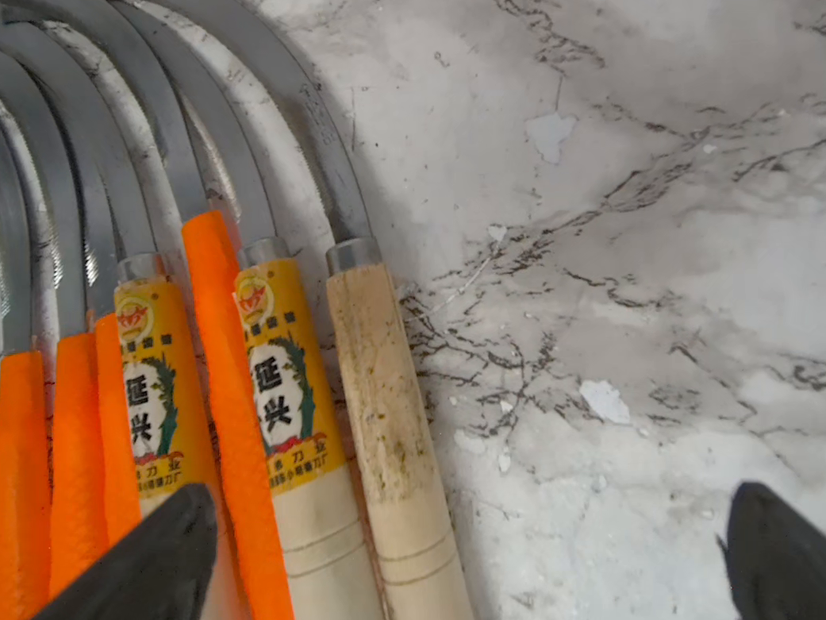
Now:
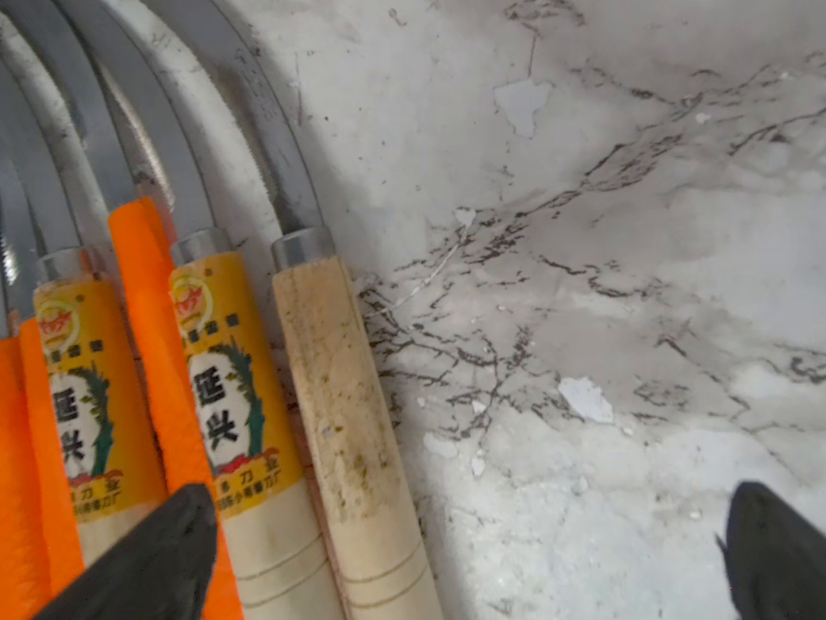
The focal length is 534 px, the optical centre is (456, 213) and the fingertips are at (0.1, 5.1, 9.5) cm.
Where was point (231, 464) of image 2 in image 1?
[284, 444]
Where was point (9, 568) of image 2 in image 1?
[71, 544]
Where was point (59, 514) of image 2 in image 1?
[121, 493]
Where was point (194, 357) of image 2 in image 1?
[254, 348]
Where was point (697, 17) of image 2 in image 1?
[704, 62]
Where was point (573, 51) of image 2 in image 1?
[594, 90]
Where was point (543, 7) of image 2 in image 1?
[568, 52]
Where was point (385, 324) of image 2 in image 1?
[422, 329]
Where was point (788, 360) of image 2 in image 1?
[791, 368]
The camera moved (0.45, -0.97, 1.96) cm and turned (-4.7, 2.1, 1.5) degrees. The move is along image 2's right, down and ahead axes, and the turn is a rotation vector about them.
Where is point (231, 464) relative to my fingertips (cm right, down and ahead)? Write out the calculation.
Same point in image 1: (284, 444)
Lens distortion: small
Without the rotation = (284, 444) rotated by (4.7, -2.1, -1.5) degrees = (273, 401)
Disparity in y = 401 - 464 = -63 px
Pixels from centre = 401 - 213 = 188 px
Depth = (focal length × move down - pixels from centre × move ahead) / disparity = (534 × (-0.97) - 188 × 1.96) / (-63) = (-517.98 - 368.48) / (-63) = -886.46 / (-63) = 14.1 cm
Right of the camera ≈ -6.0 cm
Down from the camera ≈ 6.2 cm
Offset = (right, down, depth) - fingertips = (-6.0, 6.2, 14.1) - (0.1, 5.1, 9.5) = (-6.1, 1.1, 4.6) cm
Would closing now pinch that exact spot? no
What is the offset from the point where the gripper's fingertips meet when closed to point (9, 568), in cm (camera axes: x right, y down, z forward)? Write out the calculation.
Same point in image 1: (71, 544)
Lens distortion: small
Without the rotation = (71, 544) rotated by (4.7, -2.1, -1.5) degrees = (68, 504)
Disparity in y = 504 - 568 = -64 px
Pixels from centre = 504 - 213 = 291 px
Depth = (focal length × move down - pixels from centre × move ahead) / disparity = (534 × (-0.97) - 291 × 1.96) / (-64) = (-517.98 - 570.36) / (-64) = -1088.34 / (-64) = 17.0 cm
Right of the camera ≈ -14.3 cm
Down from the camera ≈ 10.6 cm
Offset = (right, down, depth) - fingertips = (-14.3, 10.6, 17.0) - (0.1, 5.1, 9.5) = (-14.4, 5.5, 7.5) cm
Would closing now pinch that exact spot? no
